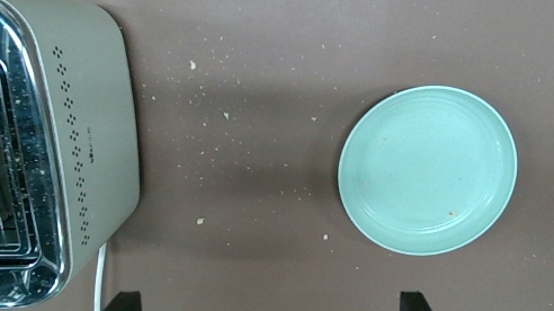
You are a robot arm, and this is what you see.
Measuring sideways from the toaster, which edge of the frame, right or left, could a ruler reach only in the longest distance?
(A) left (B) right
Answer:
(B) right
To protect a centred gripper from the toaster, on which side should a bumper pad go, right or left?
(A) left (B) right
Answer:
(A) left
